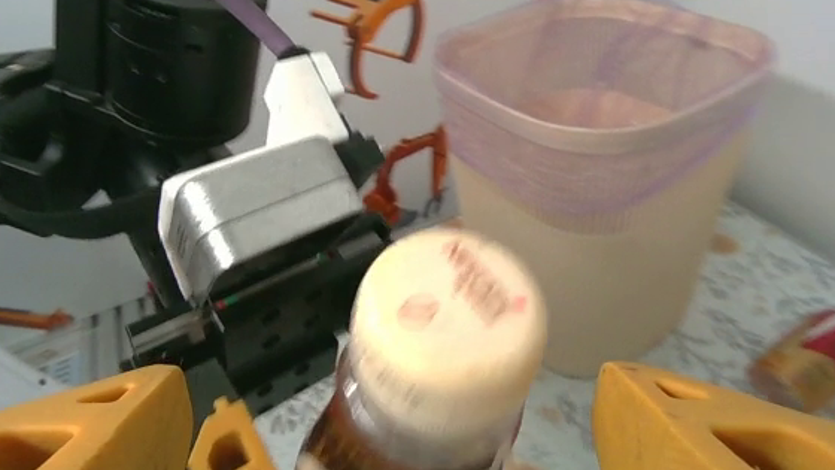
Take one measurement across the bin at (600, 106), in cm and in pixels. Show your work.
Real span ≈ 25.4 cm
Edges: (446, 127), (715, 222)
Apparent span = √((715 − 446)² + (222 − 127)²) = 285 px
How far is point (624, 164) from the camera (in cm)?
41.4
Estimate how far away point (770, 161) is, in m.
0.76
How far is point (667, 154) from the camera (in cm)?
40.9
